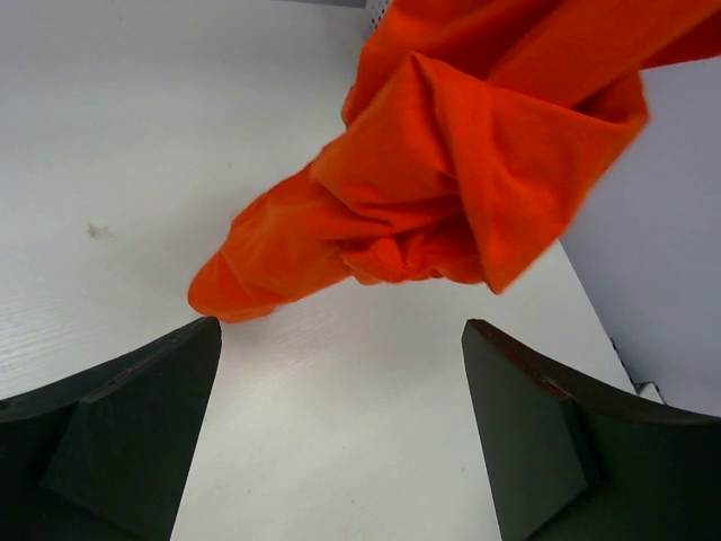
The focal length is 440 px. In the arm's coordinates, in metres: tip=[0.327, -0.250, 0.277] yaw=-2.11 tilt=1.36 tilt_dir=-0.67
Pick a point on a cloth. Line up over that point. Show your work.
Cloth: pixel (489, 109)
Spot straight below the gripper: (183, 415)
Gap right in the picture ≈ 0.029 m
Gap up in the picture ≈ 0.069 m
Picture right, in the arm's axes = (cos(yaw), sin(yaw)) = (cos(-2.11), sin(-2.11)) = (-0.513, -0.858)
Picture up, in the arm's axes = (-sin(yaw), cos(yaw)) = (0.858, -0.513)
Move = gap right * picture right + gap up * picture up = 0.029 * (-0.513, -0.858) + 0.069 * (0.858, -0.513) = (0.044, -0.060) m
New position = tip + move = (0.327, -0.250) + (0.044, -0.060) = (0.371, -0.310) m
Distance to move = sqrt(0.044^2 + (-0.060)^2) = 0.074 m
Lined up before the move (within 0.02 m)? 0.074 >= 0.02, so no
